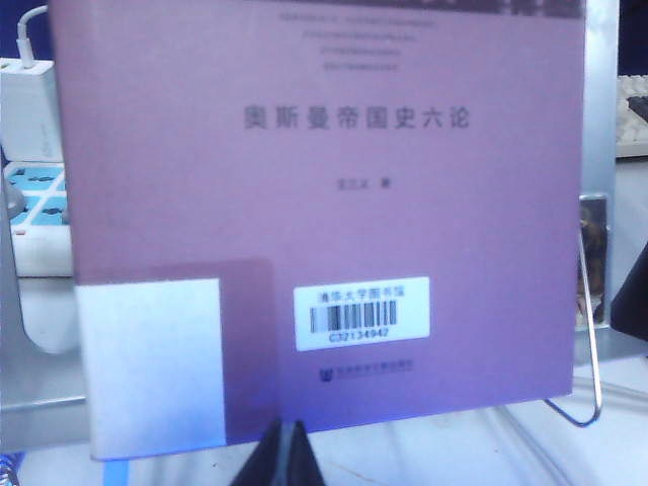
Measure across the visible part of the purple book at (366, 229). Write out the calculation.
True span: about 14.7 cm
Endpoints: (71, 229), (577, 229)
Span in the image = 577 - 71 = 506 px
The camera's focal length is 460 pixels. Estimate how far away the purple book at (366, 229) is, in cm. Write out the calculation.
Depth = focal length * true span / span in the image = 460 * 14.7 / 506 = 13.4 cm
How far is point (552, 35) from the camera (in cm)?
13.7
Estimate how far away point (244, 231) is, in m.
0.123
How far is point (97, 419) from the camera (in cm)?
12.0
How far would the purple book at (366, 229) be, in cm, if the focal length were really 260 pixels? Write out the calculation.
Depth = focal length * true span / span in the image = 260 * 14.7 / 506 = 7.6 cm
